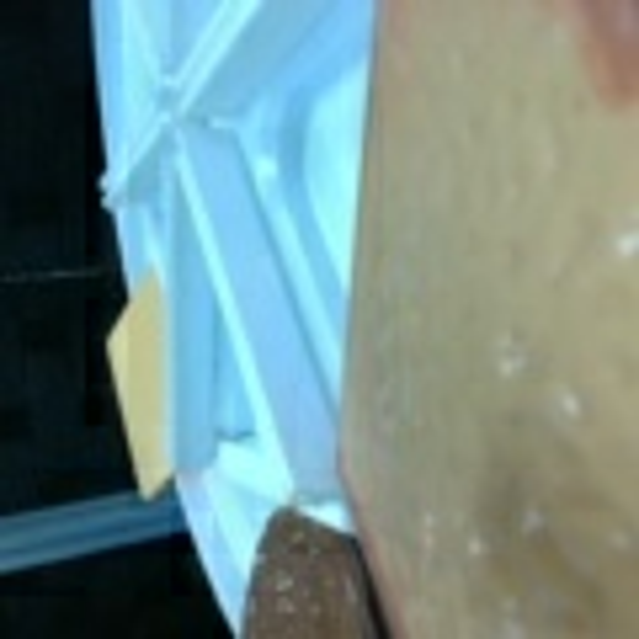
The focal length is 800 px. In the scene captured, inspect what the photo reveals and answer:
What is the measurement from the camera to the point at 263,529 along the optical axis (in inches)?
7.46

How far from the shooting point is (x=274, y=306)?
14.0 cm

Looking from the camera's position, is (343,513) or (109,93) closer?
(343,513)

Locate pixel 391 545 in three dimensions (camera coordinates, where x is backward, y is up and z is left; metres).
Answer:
(-0.098, -0.024, -0.006)

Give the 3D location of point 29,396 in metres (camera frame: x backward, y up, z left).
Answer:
(-0.667, -0.043, 0.259)

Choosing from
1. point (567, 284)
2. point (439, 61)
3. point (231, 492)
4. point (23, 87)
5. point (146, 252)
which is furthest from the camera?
point (23, 87)

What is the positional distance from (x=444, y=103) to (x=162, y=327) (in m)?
0.189

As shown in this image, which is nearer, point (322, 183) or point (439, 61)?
point (439, 61)

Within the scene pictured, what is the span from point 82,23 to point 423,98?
0.544 metres

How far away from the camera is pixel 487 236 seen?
0.068m

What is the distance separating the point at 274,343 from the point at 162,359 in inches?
5.00

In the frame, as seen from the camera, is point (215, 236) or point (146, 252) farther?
point (146, 252)

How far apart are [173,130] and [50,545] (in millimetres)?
428

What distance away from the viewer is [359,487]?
0.111 meters

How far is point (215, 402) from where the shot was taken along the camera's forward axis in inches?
7.84

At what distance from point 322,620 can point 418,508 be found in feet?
0.259

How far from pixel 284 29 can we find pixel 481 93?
0.075 metres

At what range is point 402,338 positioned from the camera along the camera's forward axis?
0.297 ft

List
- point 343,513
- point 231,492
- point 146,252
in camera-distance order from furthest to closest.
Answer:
point 146,252
point 231,492
point 343,513

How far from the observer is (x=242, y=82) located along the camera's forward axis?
0.499 ft

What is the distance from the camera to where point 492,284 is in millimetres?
68

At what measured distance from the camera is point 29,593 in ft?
2.576

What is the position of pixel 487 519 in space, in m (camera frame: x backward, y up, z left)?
(-0.071, -0.015, -0.012)
